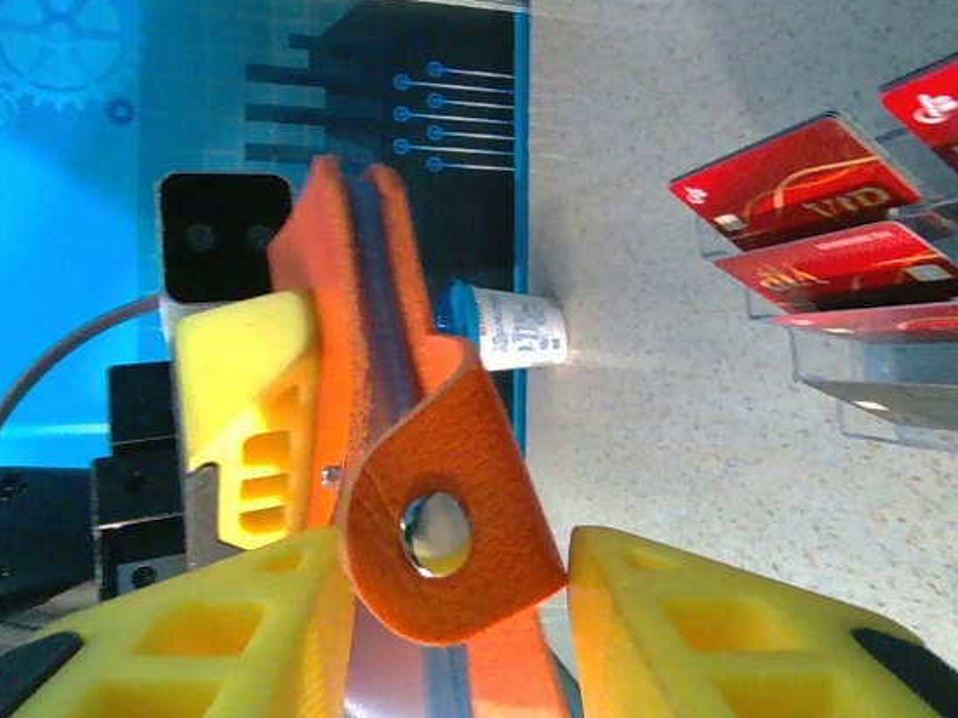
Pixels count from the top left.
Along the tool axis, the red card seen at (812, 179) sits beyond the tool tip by 0.15 m.
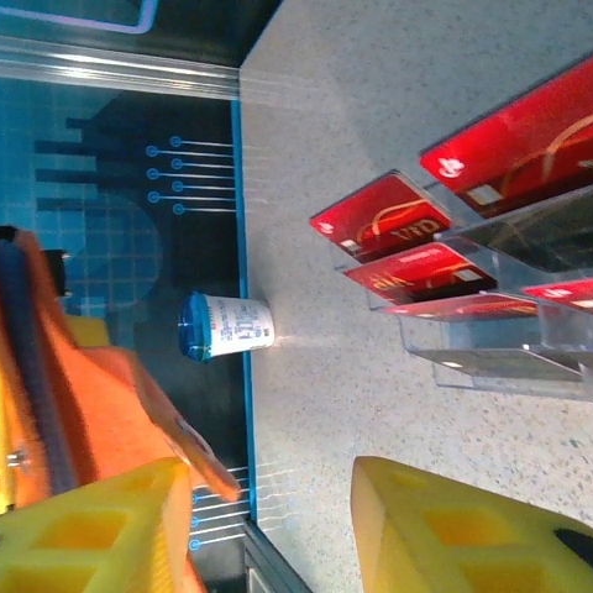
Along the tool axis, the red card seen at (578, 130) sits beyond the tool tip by 0.08 m.
